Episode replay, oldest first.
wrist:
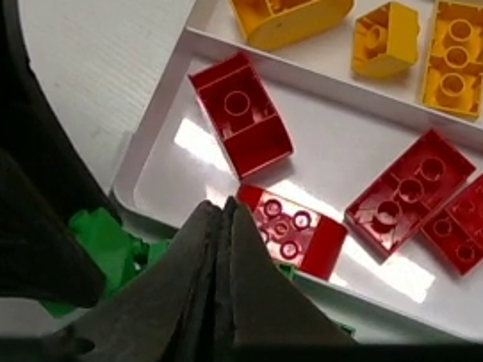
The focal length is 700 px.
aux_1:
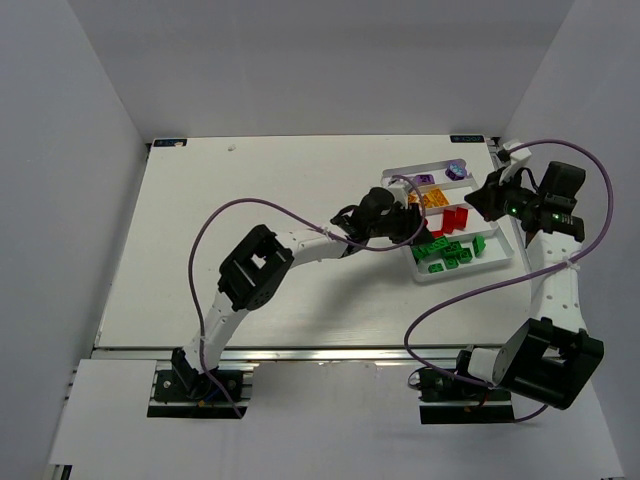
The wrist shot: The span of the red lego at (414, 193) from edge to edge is 0.031 meters.
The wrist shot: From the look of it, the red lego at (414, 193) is 0.360 meters from the camera.
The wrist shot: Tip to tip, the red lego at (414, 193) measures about 0.067 meters.
